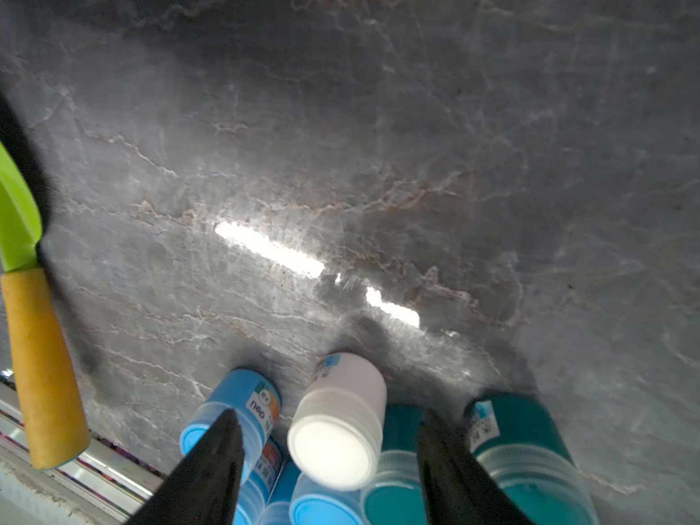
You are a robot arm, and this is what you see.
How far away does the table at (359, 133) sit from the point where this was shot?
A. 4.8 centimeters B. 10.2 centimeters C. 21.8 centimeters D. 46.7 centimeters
B.
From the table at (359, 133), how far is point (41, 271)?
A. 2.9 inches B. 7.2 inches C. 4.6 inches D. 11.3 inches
B.
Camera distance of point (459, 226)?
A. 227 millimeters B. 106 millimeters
B.
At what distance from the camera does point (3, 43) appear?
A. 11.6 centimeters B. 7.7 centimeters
A.
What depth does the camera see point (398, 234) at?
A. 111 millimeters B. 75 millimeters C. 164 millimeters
A.
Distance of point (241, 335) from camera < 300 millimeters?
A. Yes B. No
A.
